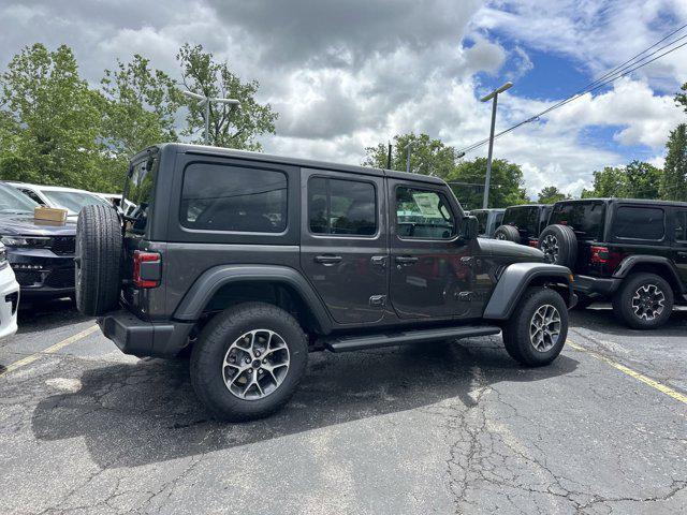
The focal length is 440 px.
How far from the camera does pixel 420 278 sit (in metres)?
3.92

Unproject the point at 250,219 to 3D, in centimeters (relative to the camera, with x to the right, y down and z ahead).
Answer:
(-69, -28, 326)

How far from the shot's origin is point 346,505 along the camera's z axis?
7.75 ft

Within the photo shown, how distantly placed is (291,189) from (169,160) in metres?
0.90

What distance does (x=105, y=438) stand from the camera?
9.68ft

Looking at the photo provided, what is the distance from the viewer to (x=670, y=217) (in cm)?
663

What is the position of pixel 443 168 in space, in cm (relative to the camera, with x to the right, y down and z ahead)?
(1178, -1040, 5166)

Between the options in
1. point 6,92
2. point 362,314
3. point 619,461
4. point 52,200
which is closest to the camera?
point 619,461

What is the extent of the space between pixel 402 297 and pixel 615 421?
1.93 m

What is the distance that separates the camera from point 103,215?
324cm

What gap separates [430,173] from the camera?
5019 cm

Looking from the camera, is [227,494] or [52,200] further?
[52,200]

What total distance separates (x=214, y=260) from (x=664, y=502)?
3088 mm

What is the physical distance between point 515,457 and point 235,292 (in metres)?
2.26

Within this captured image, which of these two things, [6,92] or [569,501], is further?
[6,92]

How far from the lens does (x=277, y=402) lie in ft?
10.7

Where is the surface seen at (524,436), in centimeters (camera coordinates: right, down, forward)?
(131, 130, 319)

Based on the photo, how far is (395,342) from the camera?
3.71 metres

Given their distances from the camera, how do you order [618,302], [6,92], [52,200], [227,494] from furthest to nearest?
[6,92] → [52,200] → [618,302] → [227,494]

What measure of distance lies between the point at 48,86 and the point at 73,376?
18649 mm

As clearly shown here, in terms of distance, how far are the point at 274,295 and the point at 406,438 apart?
1.45m

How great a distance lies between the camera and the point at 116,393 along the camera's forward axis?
144 inches

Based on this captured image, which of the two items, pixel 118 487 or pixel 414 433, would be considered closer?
pixel 118 487
